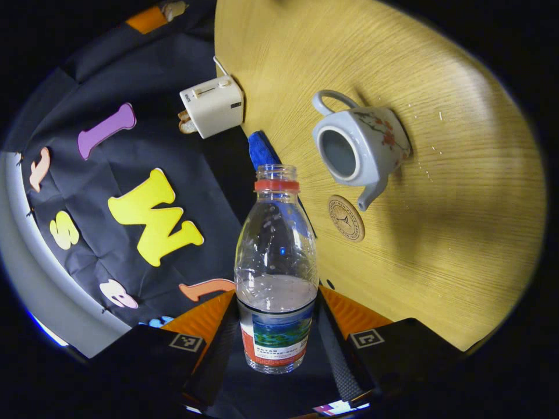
Need depth of the spot at pixel <208, 139> from the camera. Measure in inches. A rough figure will do. -> 23
The spot at pixel <208, 139> and the spot at pixel <144, 295>: distance (inches)? A rough figure will do. -> 32
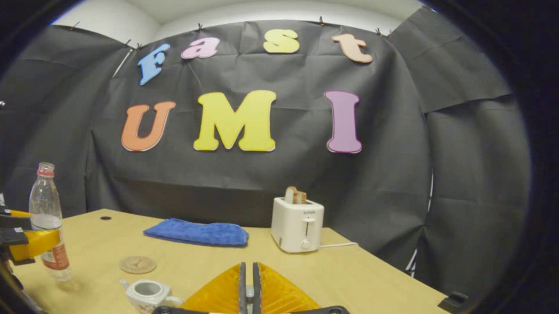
Need depth of the spot at pixel <261, 142> from the camera. Measure in inches. A rough figure will do. -> 32
The round coaster at <137, 264> and the white toaster at <296, 222>: distance (inches)? A rough figure will do. -> 18
